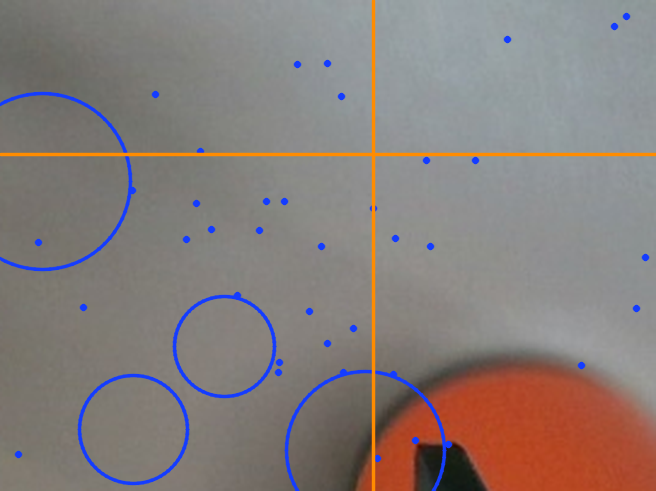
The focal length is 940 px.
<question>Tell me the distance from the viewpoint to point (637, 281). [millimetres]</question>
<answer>Maybe 525 mm.</answer>
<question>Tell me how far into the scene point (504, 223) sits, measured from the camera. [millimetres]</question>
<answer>Looks like 512 mm.</answer>
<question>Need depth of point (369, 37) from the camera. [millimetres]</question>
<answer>The depth is 481 mm.</answer>
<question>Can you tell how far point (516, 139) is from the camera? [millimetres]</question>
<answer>It's 500 mm away.</answer>
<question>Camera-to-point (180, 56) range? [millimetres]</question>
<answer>I'd say 478 mm.</answer>
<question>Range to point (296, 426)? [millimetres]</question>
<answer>About 537 mm from the camera.</answer>
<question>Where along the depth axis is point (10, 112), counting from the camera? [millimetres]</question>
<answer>Somewhere near 481 mm.</answer>
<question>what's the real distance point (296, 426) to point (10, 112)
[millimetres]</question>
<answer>About 233 mm.</answer>
